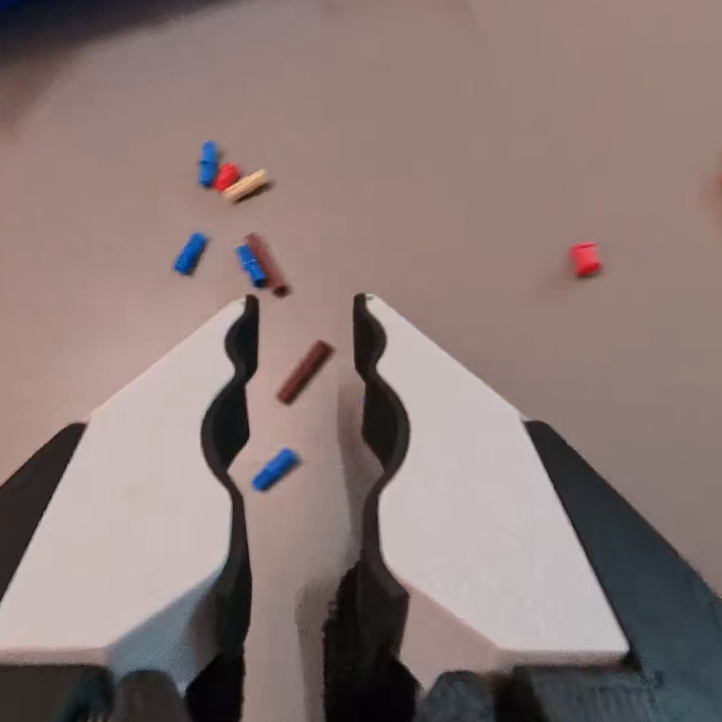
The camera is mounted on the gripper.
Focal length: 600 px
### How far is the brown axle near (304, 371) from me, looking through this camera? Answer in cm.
18.7 centimetres.

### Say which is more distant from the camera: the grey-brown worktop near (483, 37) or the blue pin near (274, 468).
The grey-brown worktop.

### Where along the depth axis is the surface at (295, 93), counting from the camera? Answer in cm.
22.0 centimetres.

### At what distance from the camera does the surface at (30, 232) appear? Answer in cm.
21.6 centimetres.

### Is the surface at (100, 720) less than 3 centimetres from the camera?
Nope.

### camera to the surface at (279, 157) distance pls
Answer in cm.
21.4 centimetres.

